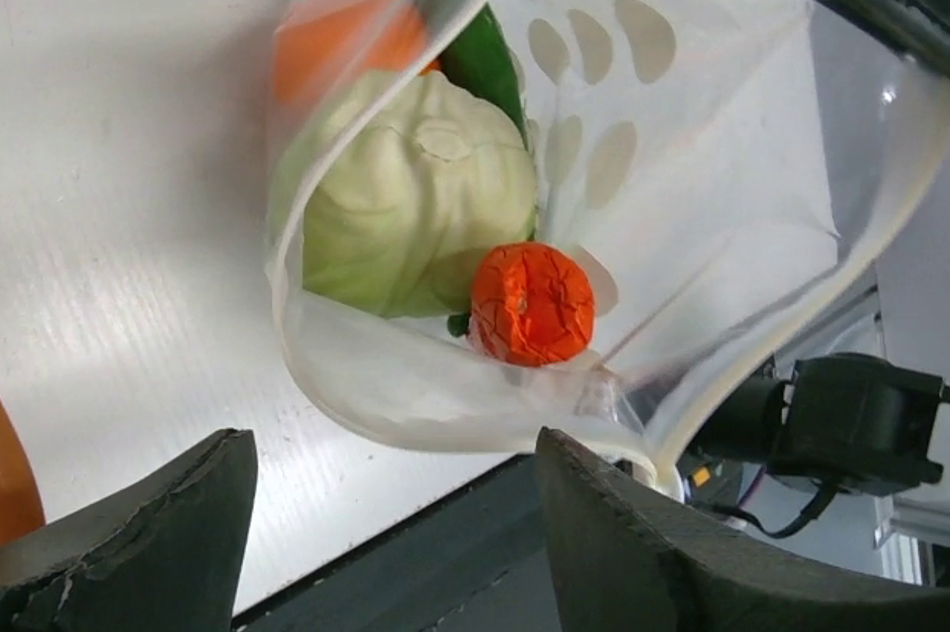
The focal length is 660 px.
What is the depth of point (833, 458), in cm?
37.0
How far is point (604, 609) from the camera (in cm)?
9.8
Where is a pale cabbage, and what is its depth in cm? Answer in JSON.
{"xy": [417, 196], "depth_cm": 20.5}
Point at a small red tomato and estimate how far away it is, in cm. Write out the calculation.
Location: (529, 303)
Edge pixels: (471, 300), (596, 308)
Apparent span = √((596 − 471)² + (308 − 300)²) = 125 px
Physical span ≈ 3.7 cm
Depth = focal length × physical span / apparent span = 660 × 3.7 / 125 = 19.5 cm
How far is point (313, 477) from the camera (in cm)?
33.8
